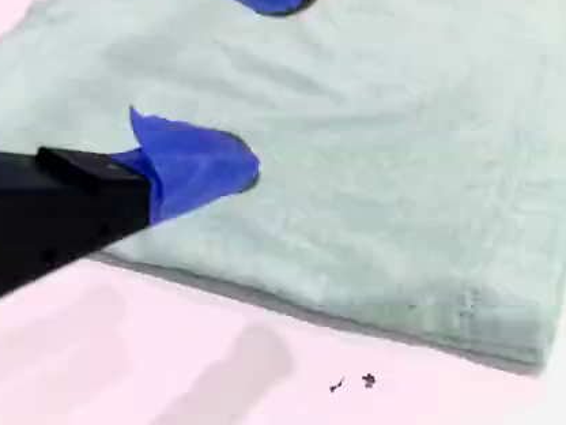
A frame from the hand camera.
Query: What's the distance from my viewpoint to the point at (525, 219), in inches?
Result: 7.4 inches.
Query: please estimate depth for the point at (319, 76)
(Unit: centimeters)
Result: 29.3 centimeters.
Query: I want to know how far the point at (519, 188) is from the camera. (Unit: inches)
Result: 7.9 inches.
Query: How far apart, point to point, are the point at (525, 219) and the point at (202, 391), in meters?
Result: 0.115 meters.
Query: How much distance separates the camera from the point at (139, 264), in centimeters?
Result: 20.4 centimeters.
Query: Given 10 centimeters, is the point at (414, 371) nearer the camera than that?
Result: Nope.
